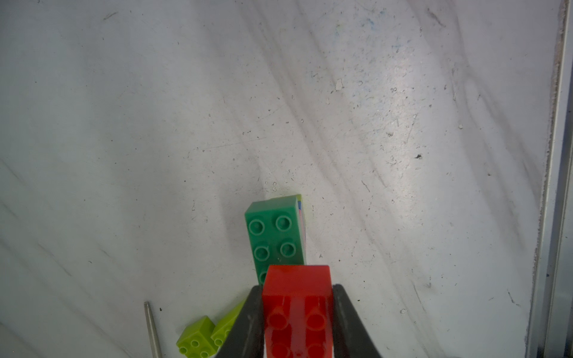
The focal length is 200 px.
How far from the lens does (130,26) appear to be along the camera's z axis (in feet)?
0.54

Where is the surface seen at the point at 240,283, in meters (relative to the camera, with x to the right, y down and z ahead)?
(-0.060, 0.105, 0.217)

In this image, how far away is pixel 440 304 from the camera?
0.22 m

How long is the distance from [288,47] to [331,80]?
44 mm

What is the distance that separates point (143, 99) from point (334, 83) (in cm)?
16.9

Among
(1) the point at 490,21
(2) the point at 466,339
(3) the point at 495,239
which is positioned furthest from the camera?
(2) the point at 466,339

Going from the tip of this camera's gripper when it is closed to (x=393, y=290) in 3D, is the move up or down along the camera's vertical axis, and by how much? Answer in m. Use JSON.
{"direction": "down", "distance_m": 0.061}

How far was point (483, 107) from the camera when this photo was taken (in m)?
0.18

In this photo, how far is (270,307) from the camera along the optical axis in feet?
0.26

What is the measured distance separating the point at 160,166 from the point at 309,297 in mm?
183

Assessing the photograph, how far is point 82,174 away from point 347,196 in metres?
0.26

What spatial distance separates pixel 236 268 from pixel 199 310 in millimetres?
67

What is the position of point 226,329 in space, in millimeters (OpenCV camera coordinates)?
(-71, 143, 205)

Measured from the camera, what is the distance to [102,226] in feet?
0.67

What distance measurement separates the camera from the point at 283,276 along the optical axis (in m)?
0.09

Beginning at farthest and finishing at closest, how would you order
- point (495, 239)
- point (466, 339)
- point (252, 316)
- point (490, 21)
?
1. point (466, 339)
2. point (495, 239)
3. point (490, 21)
4. point (252, 316)

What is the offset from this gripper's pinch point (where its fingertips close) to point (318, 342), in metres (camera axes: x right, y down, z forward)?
(0.009, 0.009, -0.016)

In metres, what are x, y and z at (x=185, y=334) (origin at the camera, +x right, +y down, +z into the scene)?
(-0.120, 0.156, 0.216)

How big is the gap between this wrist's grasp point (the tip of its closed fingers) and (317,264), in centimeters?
12.2

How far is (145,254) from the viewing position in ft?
0.69

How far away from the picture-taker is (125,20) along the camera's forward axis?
0.541 feet

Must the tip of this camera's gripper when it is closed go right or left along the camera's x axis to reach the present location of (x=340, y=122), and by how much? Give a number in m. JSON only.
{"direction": "right", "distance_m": 0.039}

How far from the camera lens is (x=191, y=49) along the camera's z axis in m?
0.17

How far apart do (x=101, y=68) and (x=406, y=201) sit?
0.30 m

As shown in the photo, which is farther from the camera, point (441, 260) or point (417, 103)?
point (441, 260)

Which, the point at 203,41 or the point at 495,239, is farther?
the point at 495,239

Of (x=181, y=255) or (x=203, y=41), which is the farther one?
(x=181, y=255)
